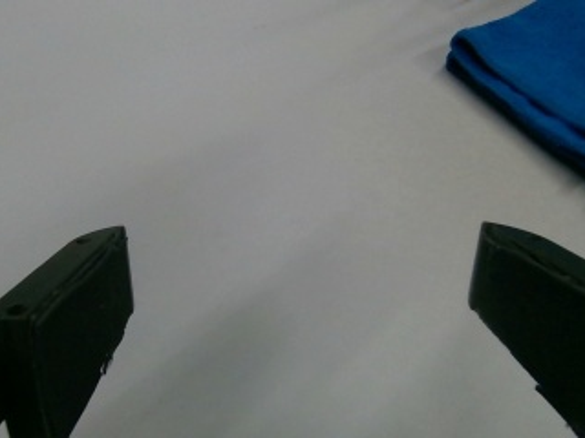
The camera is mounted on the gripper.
Find the difference in distance from the camera, pixel (494, 48) versus pixel (116, 398). Use a full sentence. Depth-wise, pixel (494, 48) exceeds pixel (116, 398) by 12.3 cm.
which one is more distant pixel (251, 300) or pixel (470, 190)
Use a full sentence. In this photo, of pixel (251, 300) and pixel (470, 190), the more distant one is pixel (470, 190).
i need the depth for pixel (430, 61)
Use a full sentence. Looking through the camera, pixel (430, 61) is about 26.5 cm away.
what depth is pixel (308, 318) at
Use a full sentence. The distance between the lens and pixel (308, 318) is 15.5 cm.
how about pixel (350, 349), is it farther than 20 cm from the camera no
